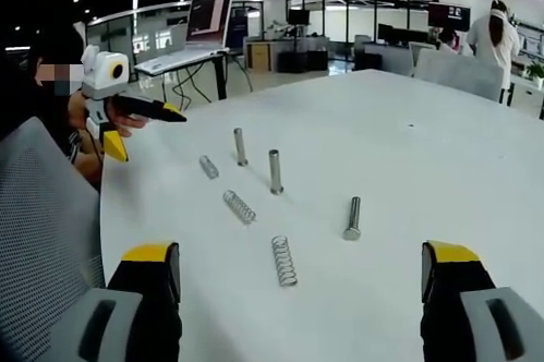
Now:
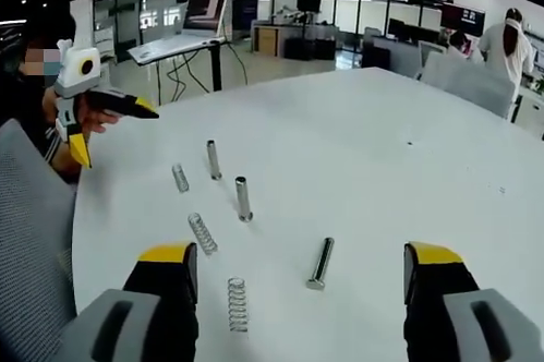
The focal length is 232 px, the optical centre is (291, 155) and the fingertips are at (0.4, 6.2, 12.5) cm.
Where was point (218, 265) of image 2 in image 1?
[257, 231]
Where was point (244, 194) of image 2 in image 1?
[276, 167]
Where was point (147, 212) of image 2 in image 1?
[181, 197]
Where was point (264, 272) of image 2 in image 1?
[302, 230]
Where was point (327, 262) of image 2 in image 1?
[357, 215]
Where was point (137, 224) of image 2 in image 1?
[172, 208]
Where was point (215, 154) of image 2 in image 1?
[241, 141]
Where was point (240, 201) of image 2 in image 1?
[272, 174]
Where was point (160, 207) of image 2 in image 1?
[192, 192]
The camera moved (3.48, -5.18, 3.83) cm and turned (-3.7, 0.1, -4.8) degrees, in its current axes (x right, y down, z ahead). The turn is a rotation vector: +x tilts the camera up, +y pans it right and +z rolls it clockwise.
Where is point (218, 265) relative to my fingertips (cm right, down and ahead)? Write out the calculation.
Same point in image 1: (257, 231)
Lens distortion: too large to triangulate
Estimated depth ≈ 21.7 cm
Right of the camera ≈ -7.7 cm
Down from the camera ≈ 11.7 cm
Offset = (right, down, depth) - fingertips = (-7.7, 11.7, 21.7) - (0.4, 6.2, 12.5) = (-8.1, 5.5, 9.2) cm
Between the fingers? no
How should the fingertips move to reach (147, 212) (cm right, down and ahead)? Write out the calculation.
Same point in image 1: (181, 197)
Lens distortion: too large to triangulate
Estimated depth ≈ 26.9 cm
Right of the camera ≈ -19.8 cm
Down from the camera ≈ 7.9 cm
Offset = (right, down, depth) - fingertips = (-19.8, 7.9, 26.9) - (0.4, 6.2, 12.5) = (-20.2, 1.7, 14.4) cm
Between the fingers? no
